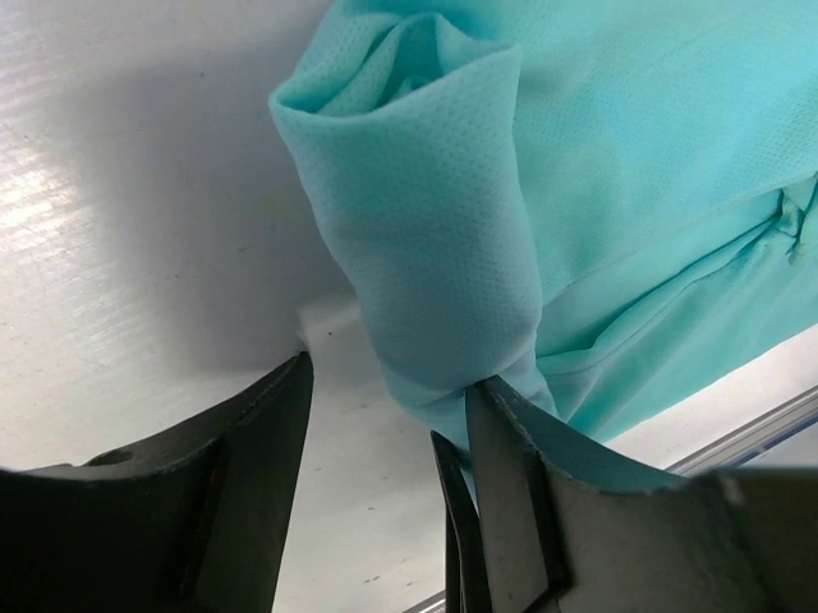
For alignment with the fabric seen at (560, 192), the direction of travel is right.
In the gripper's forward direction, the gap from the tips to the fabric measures 2.9 cm.
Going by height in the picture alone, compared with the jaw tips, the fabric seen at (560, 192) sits higher.
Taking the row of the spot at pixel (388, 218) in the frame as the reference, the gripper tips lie below it.
